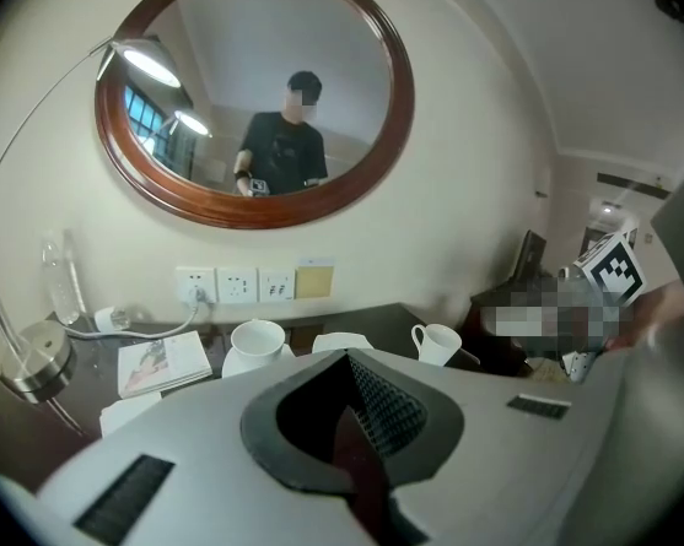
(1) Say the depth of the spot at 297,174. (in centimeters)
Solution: Estimated at 36.6 cm.
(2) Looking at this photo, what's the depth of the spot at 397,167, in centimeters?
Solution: Looks like 47.9 cm.
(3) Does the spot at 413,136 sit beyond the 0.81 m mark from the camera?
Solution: no
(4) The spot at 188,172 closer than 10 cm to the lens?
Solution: no
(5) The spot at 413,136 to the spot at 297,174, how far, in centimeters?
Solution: About 38.7 cm, straight-line.
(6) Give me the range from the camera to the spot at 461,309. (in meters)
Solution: Looks like 1.034 m.
